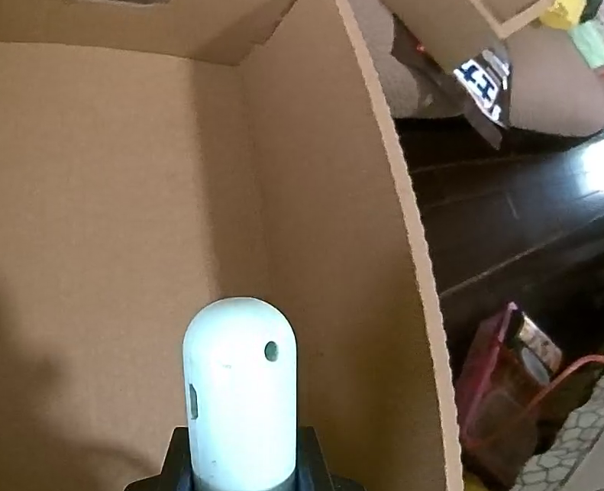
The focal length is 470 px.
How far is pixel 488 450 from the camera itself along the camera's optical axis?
0.73 metres

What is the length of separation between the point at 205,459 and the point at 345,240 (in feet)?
0.52

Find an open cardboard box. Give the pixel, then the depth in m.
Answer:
(407, 198), 0.207 m

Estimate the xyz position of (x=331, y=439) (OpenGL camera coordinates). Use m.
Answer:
(0.017, -0.101, -0.232)

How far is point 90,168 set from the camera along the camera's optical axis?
0.818ft

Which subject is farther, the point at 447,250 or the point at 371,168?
the point at 447,250

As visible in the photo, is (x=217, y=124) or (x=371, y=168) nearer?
(x=371, y=168)

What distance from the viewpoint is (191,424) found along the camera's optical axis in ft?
0.30

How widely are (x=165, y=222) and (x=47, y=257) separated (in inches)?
2.76

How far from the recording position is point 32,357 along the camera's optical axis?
0.646 ft

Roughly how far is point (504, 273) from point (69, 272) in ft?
3.60

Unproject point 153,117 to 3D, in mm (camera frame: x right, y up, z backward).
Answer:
(-91, 84, -283)

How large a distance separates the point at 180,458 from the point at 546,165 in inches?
66.48

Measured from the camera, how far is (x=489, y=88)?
0.56 meters

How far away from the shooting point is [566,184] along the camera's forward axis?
5.103ft

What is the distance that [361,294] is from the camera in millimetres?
221

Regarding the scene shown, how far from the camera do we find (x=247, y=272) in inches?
10.88

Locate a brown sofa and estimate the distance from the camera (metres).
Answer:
[552,91], 0.720 metres

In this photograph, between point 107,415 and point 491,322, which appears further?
point 491,322
